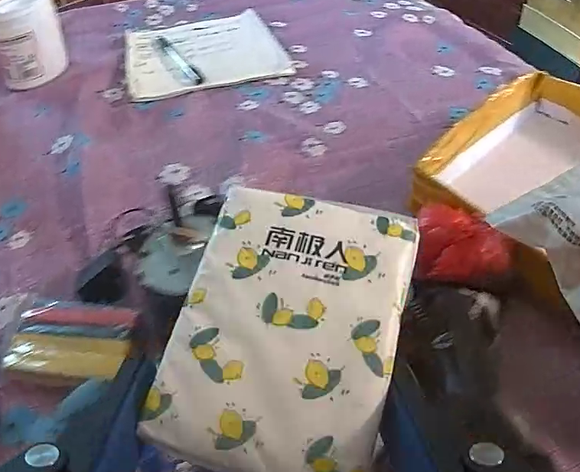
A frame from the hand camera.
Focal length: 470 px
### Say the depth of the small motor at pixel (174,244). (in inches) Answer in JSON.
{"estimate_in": 9.3}

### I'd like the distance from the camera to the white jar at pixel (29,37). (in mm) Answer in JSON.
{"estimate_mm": 445}

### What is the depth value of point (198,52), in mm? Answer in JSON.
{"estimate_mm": 516}

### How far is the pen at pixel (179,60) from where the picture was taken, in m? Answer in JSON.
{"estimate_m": 0.492}

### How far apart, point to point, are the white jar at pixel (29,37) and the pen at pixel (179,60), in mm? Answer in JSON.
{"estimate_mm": 183}

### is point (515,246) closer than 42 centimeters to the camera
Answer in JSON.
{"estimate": true}

